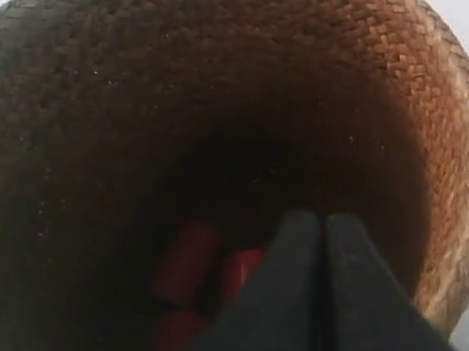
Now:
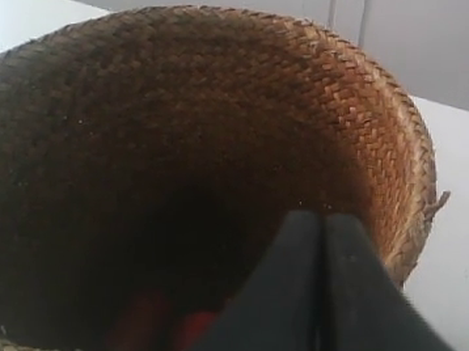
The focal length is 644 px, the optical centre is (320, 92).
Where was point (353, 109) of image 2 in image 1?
[403, 57]
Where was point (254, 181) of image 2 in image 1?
[299, 116]
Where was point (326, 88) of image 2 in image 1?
[372, 28]
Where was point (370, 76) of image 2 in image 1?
[422, 27]
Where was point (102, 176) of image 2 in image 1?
[131, 122]
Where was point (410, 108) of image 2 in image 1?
out of view
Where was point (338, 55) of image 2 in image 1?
out of view
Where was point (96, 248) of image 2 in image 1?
[135, 190]
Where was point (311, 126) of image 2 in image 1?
[356, 67]
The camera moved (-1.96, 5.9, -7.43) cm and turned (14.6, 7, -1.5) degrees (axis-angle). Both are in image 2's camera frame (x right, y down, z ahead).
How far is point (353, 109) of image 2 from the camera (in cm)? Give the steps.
Same point in image 1: (403, 57)
Lens distortion: small
With the camera's turn undone = (403, 57) rotated by (-14.6, -7, 1.5) degrees = (323, 224)
Disparity in y = 224 − 109 = 115 px
Pixels from centre = 224 − 92 = 132 px
Depth = (focal length × move down − pixels from centre × move ahead) ÷ disparity = (644 × 5.9 − 132 × (-7.43)) ÷ 115 = (3799.6 − (-980.76)) ÷ 115 = 4780.36 ÷ 115 = 41.6 cm
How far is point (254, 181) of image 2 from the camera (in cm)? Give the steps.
Same point in image 1: (299, 116)
Lens distortion: small
With the camera's turn undone = (299, 116) rotated by (-14.6, -7, 1.5) degrees = (214, 285)
Disparity in y = 285 − 181 = 104 px
Pixels from centre = 285 − 92 = 193 px
Depth = (focal length × move down − pixels from centre × move ahead) ÷ disparity = (644 × 5.9 − 193 × (-7.43)) ÷ 104 = (3799.6 − (-1433.99)) ÷ 104 = 5233.59 ÷ 104 = 50.3 cm
